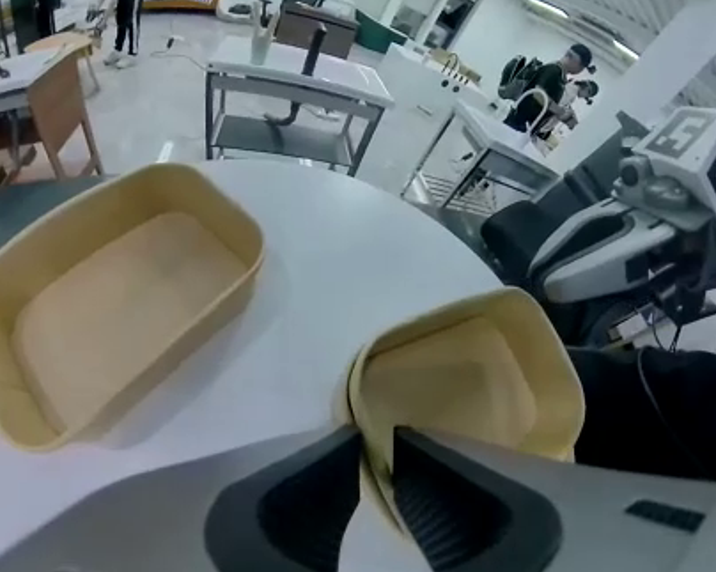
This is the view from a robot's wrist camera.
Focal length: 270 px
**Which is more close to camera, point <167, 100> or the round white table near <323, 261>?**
the round white table near <323, 261>

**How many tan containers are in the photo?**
There are two tan containers.

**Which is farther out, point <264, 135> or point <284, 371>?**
point <264, 135>

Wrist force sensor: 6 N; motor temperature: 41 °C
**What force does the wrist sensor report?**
6 N

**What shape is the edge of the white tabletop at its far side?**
The far edge of the white tabletop is curved.

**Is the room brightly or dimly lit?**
Brightly lit

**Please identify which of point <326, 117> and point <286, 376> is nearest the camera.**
point <286, 376>

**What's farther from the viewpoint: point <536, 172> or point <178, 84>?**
point <178, 84>

